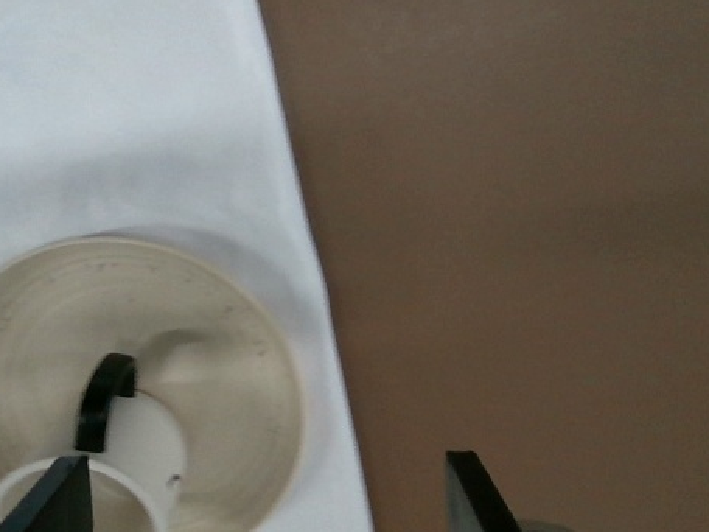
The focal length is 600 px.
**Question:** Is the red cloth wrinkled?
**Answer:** There is no red cloth; the cloth in view is white.

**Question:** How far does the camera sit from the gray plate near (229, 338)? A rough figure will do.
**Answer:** Approx. 38 cm.

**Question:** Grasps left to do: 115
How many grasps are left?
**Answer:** 115 grasps

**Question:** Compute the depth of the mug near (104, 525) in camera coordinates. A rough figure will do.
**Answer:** Approx. 39 cm.

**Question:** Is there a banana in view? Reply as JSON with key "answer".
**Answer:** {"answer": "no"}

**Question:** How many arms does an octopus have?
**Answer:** An octopus has eight arms.

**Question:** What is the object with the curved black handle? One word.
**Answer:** Mug

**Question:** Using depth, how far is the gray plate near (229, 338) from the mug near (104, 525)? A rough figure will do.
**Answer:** Approx. 15 cm.

